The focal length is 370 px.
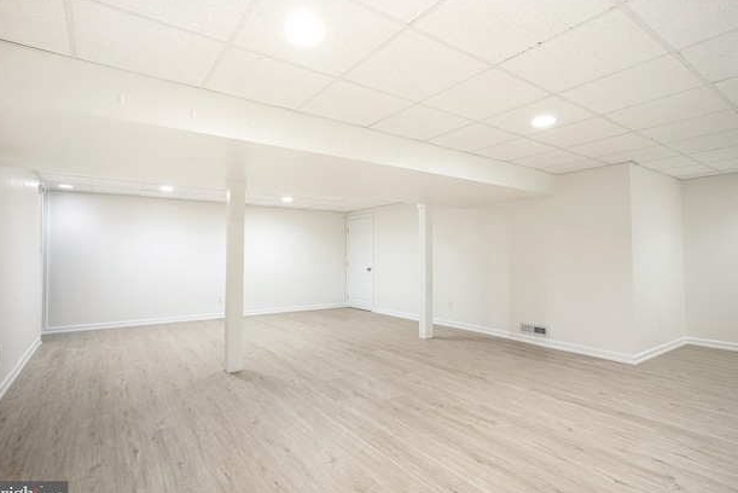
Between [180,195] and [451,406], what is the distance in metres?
6.12

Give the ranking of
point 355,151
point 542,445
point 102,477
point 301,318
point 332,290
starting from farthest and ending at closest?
point 332,290, point 301,318, point 355,151, point 542,445, point 102,477

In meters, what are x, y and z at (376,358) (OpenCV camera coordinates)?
(0.10, 1.48, 4.88)

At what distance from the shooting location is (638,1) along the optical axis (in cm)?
181

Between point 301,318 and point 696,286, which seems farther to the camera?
point 301,318

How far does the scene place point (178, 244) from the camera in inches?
294

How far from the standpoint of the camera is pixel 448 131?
3.55m

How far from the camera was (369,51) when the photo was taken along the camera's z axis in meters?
2.21

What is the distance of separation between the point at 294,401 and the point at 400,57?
2.99 metres

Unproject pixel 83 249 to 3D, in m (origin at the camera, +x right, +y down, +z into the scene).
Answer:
(-5.05, 0.06, 6.58)

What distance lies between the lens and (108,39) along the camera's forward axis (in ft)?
6.81

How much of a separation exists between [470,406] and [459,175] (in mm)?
2388

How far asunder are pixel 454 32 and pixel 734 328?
621cm

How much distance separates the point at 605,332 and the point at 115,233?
815cm

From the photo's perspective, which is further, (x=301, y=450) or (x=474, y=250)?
(x=474, y=250)

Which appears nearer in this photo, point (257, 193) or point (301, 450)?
point (301, 450)

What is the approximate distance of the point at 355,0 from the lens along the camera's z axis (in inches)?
70.0

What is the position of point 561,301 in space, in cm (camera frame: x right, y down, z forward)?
(276, 79, 530)

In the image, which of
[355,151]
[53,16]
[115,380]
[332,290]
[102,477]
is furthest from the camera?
[332,290]

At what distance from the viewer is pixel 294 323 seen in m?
7.33

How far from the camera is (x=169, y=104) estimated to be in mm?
2552

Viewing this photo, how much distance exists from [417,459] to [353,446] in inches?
18.5

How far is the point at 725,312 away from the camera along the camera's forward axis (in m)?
5.35
